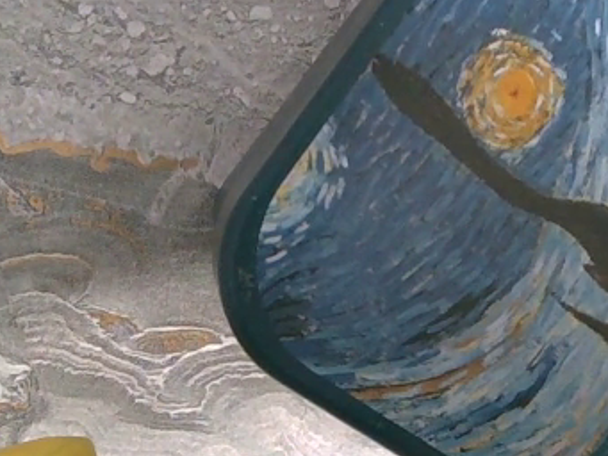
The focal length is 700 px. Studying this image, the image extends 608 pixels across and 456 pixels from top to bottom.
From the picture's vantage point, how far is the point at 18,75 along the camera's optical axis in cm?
13.9

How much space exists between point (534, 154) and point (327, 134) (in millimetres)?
24

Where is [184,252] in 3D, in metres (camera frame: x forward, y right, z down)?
(0.147, -0.024, 0.005)

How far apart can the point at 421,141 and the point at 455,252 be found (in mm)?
13

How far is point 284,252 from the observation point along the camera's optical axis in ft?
0.256

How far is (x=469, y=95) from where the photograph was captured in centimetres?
7.9

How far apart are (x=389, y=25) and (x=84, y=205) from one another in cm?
8.5

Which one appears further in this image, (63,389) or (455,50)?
(63,389)

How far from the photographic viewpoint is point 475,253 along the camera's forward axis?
3.12 inches

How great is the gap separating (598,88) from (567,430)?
42mm

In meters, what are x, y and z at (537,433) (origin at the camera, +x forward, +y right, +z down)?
(0.082, 0.028, 0.025)

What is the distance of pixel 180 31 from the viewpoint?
0.468 feet

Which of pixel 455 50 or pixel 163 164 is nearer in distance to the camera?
pixel 455 50

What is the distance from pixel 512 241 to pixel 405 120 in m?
0.019

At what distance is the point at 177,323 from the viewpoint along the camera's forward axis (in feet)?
0.485

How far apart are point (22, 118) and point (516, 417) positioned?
107 mm

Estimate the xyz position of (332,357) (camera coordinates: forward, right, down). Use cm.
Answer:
(7.9, 0.3, 1.5)

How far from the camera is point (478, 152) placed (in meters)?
0.079

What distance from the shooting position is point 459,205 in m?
0.079

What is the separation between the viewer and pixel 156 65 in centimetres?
14.3
